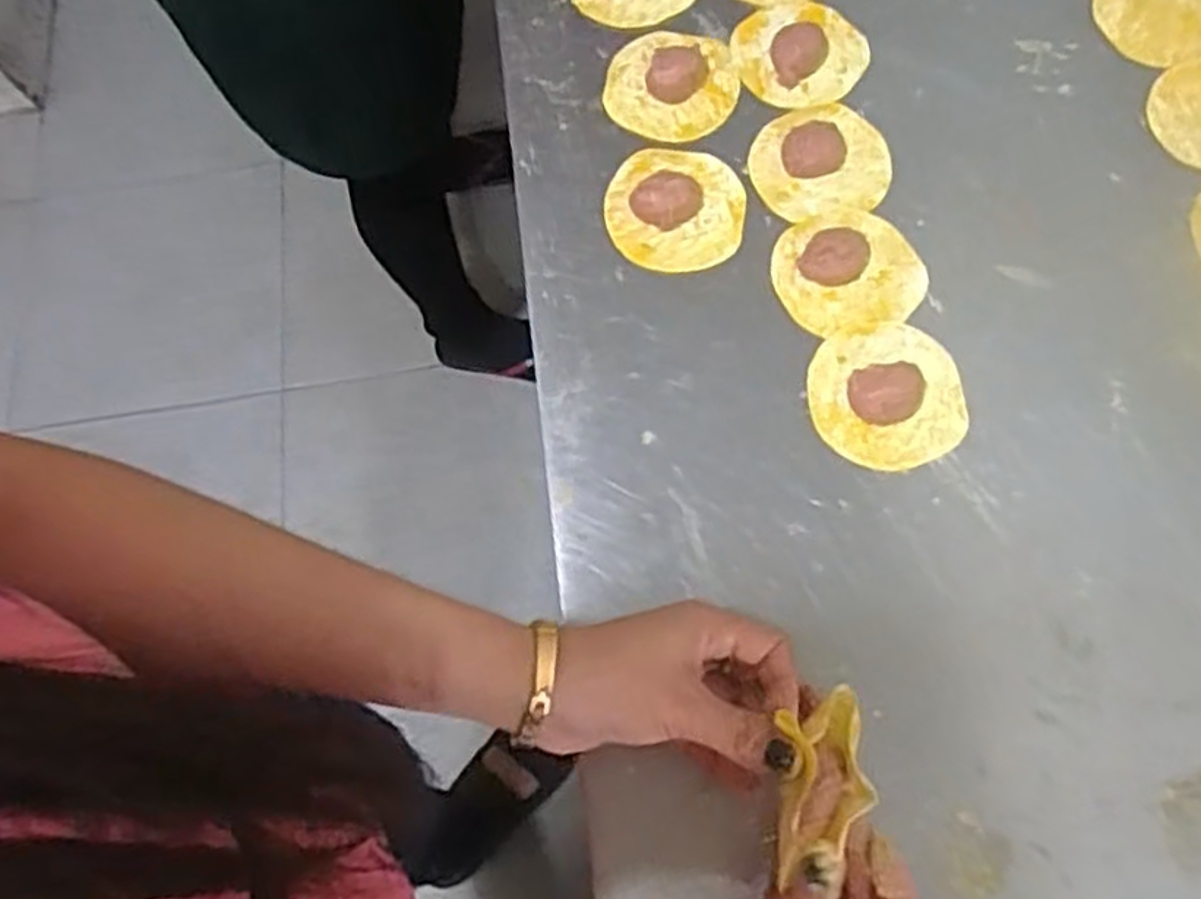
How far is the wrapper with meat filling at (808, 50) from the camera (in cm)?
61.6
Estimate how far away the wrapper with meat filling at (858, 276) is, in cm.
54.8
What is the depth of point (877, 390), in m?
0.511
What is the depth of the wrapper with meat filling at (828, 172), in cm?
58.4
